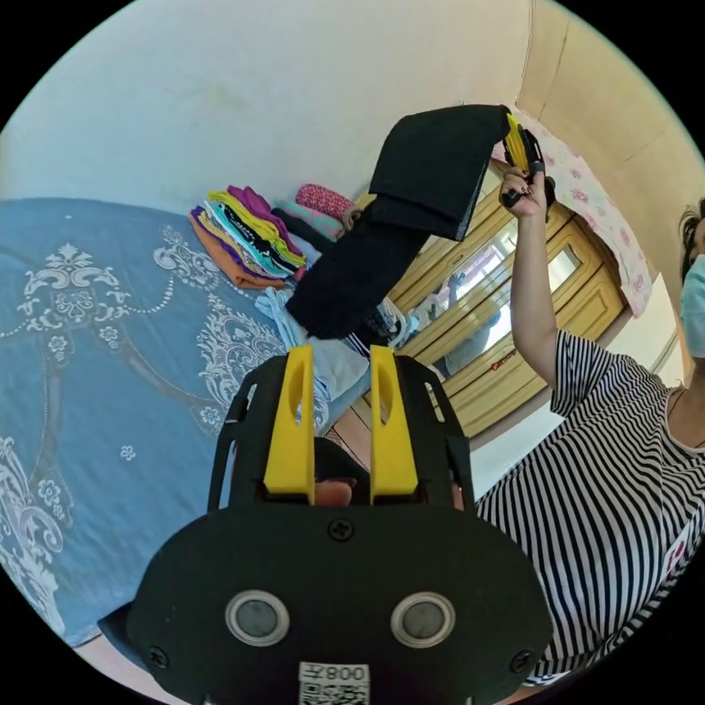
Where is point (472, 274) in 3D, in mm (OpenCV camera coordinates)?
(710, -459, 1216)

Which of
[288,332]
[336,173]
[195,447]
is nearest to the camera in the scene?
[195,447]

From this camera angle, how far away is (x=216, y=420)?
0.34m

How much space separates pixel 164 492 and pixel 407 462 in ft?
1.07

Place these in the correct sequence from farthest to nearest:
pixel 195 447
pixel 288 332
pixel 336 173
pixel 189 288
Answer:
pixel 336 173 > pixel 288 332 > pixel 189 288 > pixel 195 447

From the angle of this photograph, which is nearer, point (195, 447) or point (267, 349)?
point (195, 447)

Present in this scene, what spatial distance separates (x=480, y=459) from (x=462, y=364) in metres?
0.62

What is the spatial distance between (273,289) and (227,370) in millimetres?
298

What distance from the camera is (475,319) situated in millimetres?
1248

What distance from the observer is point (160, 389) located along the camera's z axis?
28.9 centimetres

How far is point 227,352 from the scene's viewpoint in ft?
1.50

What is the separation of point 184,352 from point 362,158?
136.9 centimetres

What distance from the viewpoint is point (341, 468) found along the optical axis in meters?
0.43

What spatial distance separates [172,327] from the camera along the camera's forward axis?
1.235 ft

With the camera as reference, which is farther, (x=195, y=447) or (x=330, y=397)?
(x=330, y=397)

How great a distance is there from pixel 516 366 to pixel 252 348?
1406mm

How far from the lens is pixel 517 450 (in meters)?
1.14

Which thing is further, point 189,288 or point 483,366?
point 483,366

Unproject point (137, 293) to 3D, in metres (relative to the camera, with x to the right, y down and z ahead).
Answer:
(-0.447, -0.128, 0.342)

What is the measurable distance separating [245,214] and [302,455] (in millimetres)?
775

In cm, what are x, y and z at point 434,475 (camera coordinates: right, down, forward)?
(2.6, 3.9, 6.4)

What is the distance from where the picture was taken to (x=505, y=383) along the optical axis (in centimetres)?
123.3

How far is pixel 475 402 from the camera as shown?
129.9 cm
